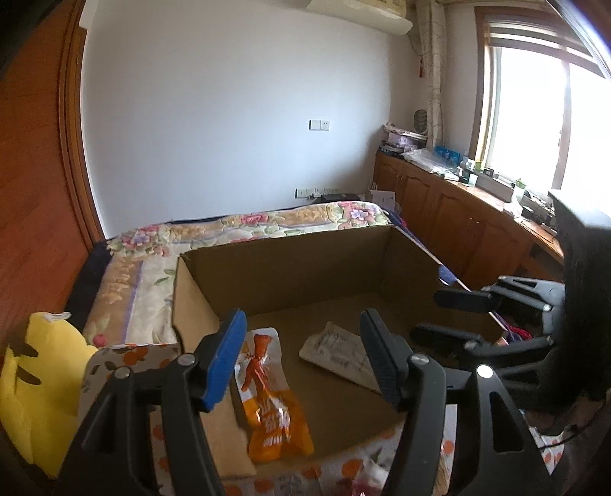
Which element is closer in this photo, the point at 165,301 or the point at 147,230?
the point at 165,301

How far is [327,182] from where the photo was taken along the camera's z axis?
2045 mm

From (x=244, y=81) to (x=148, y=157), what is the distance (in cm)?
91.7

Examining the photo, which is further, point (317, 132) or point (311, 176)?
point (311, 176)

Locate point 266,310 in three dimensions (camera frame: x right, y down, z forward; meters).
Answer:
(-0.056, 0.085, 0.342)

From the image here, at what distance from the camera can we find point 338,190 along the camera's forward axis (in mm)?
2124

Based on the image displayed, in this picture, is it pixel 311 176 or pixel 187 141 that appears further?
pixel 311 176

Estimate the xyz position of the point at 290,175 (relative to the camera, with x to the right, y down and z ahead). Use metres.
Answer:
(-0.116, -0.654, 1.900)

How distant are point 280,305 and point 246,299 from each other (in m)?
0.05

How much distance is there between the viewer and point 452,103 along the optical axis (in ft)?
4.48

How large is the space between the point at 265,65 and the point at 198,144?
789 millimetres

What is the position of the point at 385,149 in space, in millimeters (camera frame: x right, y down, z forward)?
(738, -937, 1885)

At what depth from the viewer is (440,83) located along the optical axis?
1.33 m

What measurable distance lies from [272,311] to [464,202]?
1.44 meters

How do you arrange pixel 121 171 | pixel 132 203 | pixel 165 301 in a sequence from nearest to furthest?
pixel 165 301
pixel 121 171
pixel 132 203

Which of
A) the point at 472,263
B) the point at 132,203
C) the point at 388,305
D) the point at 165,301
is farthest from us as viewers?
the point at 132,203

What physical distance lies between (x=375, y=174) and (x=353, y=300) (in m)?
2.00

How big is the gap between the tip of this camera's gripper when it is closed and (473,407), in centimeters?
10.0

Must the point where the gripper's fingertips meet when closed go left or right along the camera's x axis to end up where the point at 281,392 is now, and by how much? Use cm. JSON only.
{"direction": "left", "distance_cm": 2.4}

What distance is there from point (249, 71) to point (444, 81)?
160.2 cm

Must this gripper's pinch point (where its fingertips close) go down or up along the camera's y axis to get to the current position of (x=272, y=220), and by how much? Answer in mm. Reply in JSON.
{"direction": "up", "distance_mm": 196}

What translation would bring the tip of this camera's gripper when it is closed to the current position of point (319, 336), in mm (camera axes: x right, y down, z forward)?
(22, 78, 171)

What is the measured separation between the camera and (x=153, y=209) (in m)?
1.64

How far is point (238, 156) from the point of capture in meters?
1.67

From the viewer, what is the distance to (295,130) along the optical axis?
5.537 feet

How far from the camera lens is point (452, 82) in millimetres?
1271

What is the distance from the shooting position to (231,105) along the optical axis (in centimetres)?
141.7
